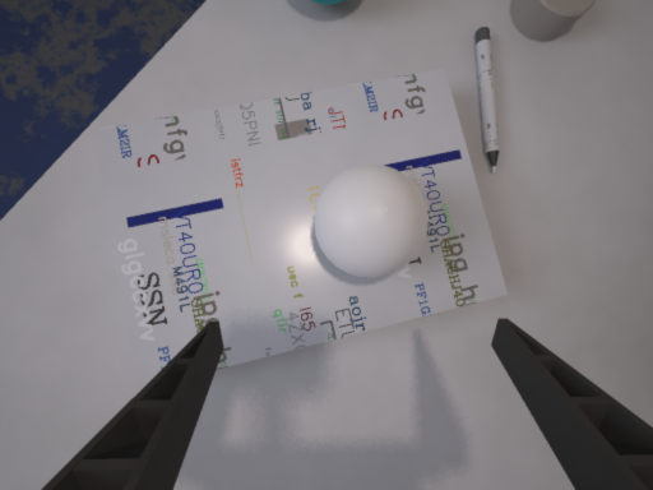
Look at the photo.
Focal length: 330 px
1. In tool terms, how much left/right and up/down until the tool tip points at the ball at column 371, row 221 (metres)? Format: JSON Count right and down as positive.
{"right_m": 0.008, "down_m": -0.027}
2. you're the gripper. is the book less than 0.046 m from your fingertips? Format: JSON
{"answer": false}
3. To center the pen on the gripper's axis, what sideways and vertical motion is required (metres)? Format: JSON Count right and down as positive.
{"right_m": 0.105, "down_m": -0.072}
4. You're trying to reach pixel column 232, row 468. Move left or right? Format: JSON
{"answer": "left"}
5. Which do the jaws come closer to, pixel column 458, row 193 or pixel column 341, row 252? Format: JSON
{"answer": "pixel column 341, row 252"}
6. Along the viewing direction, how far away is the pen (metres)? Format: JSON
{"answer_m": 0.234}
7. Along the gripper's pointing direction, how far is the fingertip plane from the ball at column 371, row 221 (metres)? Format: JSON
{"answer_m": 0.038}
